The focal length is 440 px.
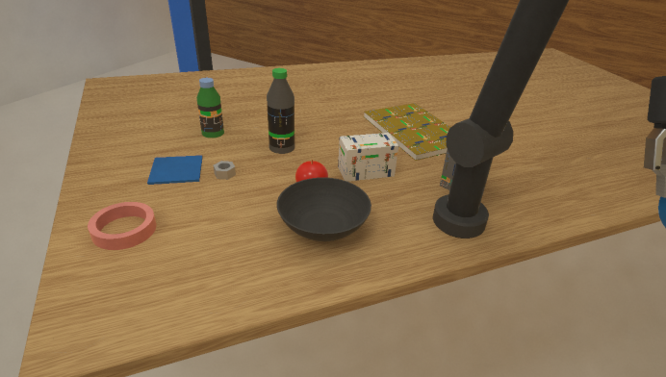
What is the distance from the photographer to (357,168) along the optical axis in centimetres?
90.3

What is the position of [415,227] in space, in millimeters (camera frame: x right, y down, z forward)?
(152, 72, 799)

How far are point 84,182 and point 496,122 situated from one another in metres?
0.771

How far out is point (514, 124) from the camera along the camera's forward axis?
1.183m

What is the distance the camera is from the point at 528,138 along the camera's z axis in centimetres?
111.8

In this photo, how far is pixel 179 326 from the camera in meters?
0.610

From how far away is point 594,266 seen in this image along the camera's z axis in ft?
6.742

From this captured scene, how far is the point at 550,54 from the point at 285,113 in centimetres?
136.1

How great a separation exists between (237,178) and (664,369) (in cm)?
177.2

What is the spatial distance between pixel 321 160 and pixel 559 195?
520 mm

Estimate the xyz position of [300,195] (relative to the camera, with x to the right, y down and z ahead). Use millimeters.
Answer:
(-59, 13, 820)

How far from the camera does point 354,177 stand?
2.998ft

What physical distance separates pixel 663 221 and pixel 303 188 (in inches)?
21.91

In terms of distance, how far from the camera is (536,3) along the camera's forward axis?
53.9 cm

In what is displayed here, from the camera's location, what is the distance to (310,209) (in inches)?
32.36

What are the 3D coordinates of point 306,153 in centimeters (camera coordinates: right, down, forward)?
(-6.0, -8.1, 100.6)

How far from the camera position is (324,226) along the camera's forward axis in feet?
2.581
